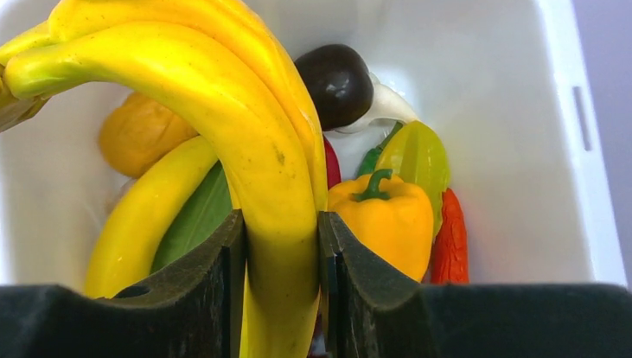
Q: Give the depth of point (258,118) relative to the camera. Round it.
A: 4 inches
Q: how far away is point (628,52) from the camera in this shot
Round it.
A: 12 inches
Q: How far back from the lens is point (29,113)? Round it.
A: 5 inches
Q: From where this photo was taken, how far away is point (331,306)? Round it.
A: 4 inches
